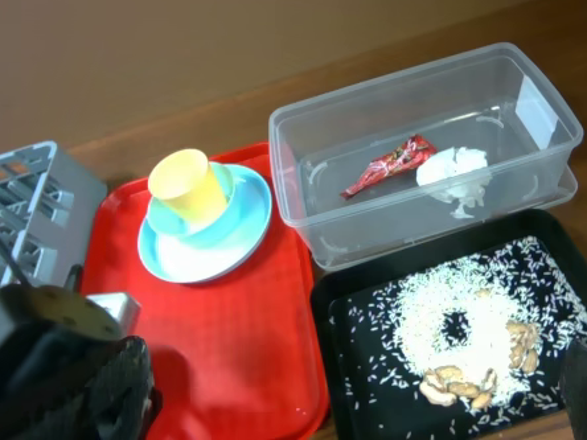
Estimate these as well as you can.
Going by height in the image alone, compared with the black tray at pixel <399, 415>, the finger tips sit higher.
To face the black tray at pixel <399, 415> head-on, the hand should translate 3.9 centimetres right and 27.2 centimetres down.
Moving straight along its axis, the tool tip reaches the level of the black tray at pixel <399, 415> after 20.5 centimetres.
